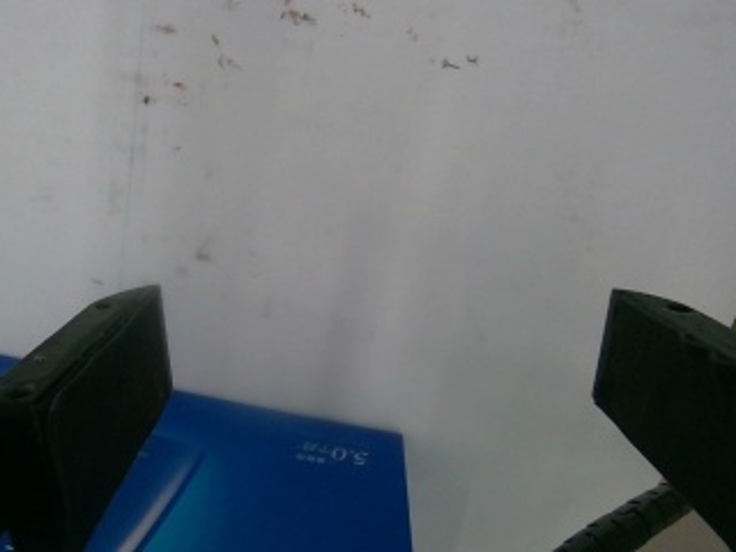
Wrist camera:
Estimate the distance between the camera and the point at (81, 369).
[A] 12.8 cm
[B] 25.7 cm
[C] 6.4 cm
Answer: C
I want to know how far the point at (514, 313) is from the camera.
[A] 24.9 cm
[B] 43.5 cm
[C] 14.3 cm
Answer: A
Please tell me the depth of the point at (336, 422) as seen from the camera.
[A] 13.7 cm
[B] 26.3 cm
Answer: B
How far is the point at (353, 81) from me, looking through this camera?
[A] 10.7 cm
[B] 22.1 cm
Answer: B
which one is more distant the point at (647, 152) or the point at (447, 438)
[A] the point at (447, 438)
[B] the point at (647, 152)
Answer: A
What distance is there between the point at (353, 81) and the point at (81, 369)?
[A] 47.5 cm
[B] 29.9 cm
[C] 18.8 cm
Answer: C
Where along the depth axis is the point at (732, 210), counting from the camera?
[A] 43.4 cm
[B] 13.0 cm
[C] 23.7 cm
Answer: C
